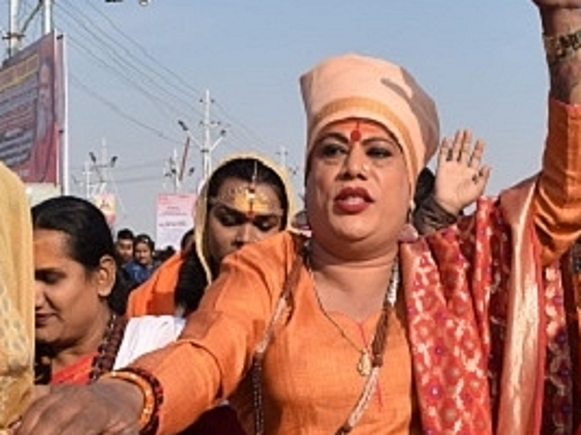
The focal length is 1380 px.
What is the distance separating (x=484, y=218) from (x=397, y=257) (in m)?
0.22

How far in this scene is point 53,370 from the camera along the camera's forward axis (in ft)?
12.5

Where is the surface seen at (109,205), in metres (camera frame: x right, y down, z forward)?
(-4.27, -0.28, 32.87)

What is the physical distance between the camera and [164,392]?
266 centimetres

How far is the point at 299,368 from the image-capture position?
117 inches

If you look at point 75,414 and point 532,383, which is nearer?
point 75,414

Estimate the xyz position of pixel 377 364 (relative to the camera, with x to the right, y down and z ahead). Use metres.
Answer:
(0.19, 0.32, 2.99)

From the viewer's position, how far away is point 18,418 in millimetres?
2339

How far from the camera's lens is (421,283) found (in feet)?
10.1

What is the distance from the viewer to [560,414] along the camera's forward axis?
317 cm

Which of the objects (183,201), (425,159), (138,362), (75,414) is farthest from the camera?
(183,201)

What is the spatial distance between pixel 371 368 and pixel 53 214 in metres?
1.36

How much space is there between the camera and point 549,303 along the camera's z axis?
10.4ft

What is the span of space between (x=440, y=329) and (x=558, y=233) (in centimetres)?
36

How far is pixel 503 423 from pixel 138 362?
2.74 ft

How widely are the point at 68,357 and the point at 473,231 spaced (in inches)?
50.1

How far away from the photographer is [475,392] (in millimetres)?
2962

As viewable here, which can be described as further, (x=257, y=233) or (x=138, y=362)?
(x=257, y=233)

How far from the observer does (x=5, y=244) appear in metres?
2.33

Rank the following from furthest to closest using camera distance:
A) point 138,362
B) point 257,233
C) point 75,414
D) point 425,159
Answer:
point 257,233 > point 425,159 > point 138,362 > point 75,414

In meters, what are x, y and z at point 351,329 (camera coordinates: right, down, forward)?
(0.13, 0.25, 3.05)

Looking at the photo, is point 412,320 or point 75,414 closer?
point 75,414

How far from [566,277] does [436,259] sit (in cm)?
34
